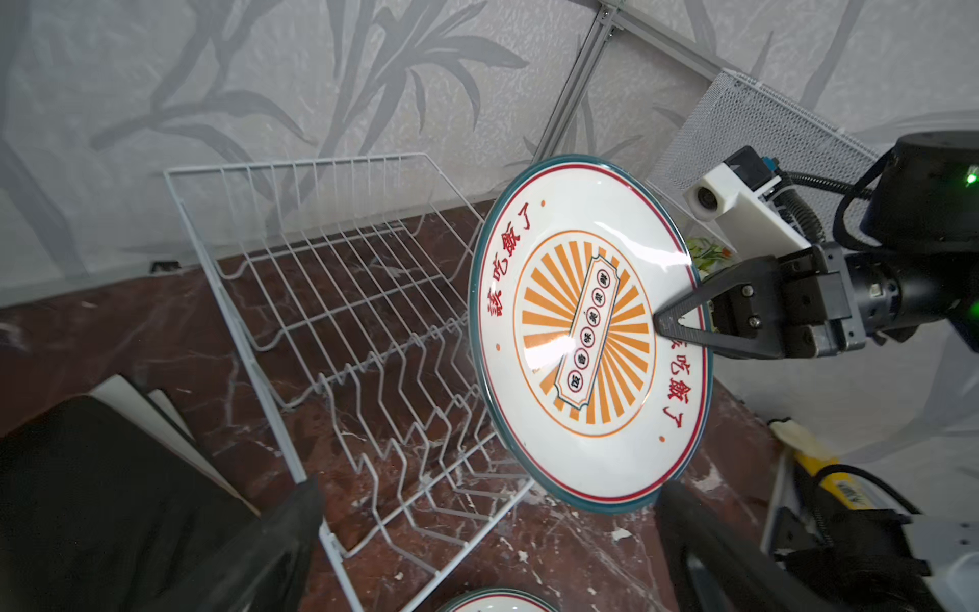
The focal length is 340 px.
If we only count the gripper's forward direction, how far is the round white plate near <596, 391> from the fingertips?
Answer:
10.8 cm
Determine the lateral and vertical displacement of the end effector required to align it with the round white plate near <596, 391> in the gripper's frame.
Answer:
7.0 cm right; 5.5 cm down
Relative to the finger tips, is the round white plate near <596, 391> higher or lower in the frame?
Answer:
higher
